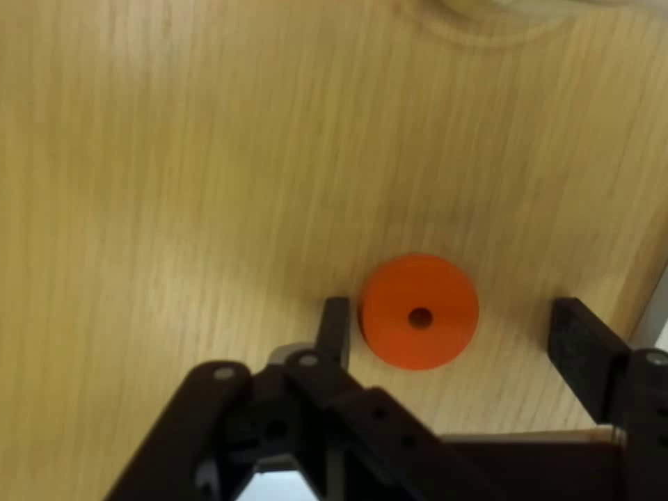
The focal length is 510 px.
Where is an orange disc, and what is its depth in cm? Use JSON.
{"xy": [419, 300], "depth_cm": 15.2}
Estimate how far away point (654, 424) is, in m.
0.091
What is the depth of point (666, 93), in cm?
14.7
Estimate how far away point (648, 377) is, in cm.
11.3
